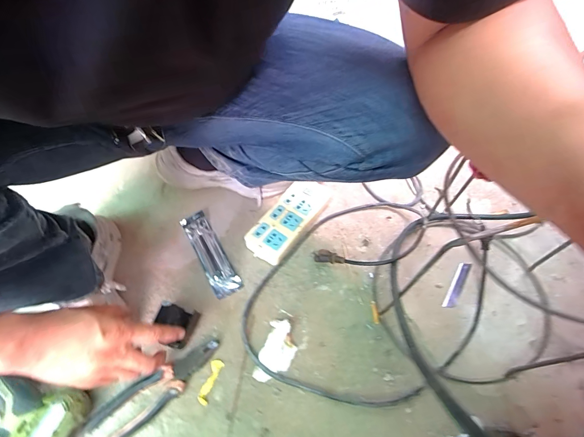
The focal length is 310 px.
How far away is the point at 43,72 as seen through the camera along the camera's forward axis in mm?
163

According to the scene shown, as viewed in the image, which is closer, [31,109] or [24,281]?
[31,109]

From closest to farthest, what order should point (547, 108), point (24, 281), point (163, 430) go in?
point (547, 108), point (24, 281), point (163, 430)

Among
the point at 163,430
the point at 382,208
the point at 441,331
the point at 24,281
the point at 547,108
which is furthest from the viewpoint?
the point at 382,208

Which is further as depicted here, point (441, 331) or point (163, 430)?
point (441, 331)

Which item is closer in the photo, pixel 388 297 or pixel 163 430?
pixel 163 430

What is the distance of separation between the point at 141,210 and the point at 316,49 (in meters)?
0.463

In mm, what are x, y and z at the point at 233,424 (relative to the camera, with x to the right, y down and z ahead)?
(-83, 291, 437)

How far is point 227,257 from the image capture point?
56.9 centimetres

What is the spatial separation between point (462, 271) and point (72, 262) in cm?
60.7

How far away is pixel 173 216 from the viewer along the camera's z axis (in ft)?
2.027

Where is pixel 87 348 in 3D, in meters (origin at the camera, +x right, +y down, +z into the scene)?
(-0.231, 0.147, 0.349)

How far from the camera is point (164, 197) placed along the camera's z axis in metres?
0.636

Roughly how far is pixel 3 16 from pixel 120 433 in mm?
486

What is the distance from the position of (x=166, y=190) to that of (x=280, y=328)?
1.193 ft

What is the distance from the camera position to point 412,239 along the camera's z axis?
570mm

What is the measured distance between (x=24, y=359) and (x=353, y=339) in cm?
42.0

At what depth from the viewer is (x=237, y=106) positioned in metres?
0.373

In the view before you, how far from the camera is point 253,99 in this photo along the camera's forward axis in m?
0.361

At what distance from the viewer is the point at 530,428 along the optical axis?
0.426 metres

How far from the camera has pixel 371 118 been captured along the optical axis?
0.321 metres

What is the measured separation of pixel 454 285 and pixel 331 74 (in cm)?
42.3

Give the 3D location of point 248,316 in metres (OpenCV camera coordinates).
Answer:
(-0.073, 0.164, 0.517)
